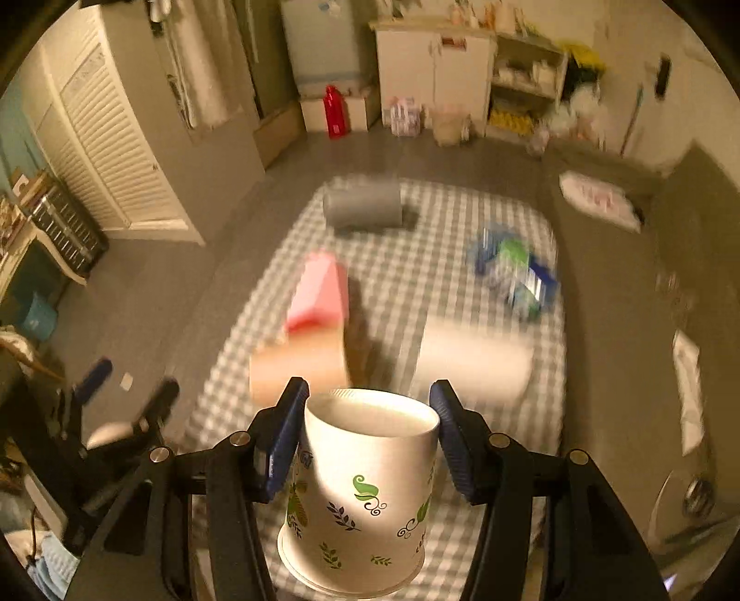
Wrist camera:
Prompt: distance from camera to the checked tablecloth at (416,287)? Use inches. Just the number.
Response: 13.4

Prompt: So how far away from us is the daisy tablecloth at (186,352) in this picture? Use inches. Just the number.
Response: not in frame

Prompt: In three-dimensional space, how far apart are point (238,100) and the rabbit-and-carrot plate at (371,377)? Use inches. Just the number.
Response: not in frame

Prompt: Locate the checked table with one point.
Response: (463,222)

